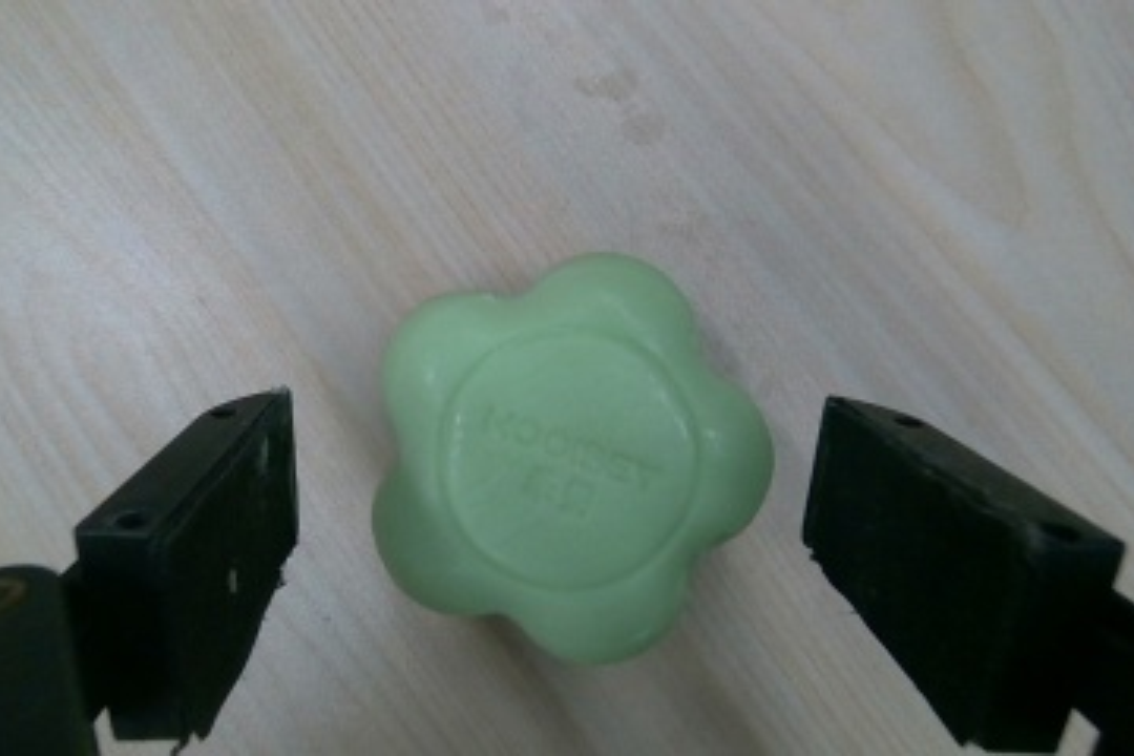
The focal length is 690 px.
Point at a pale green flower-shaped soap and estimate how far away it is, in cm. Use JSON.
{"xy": [581, 474], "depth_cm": 10.2}
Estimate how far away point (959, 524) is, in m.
0.07
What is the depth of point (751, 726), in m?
0.14
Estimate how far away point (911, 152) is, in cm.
13.9
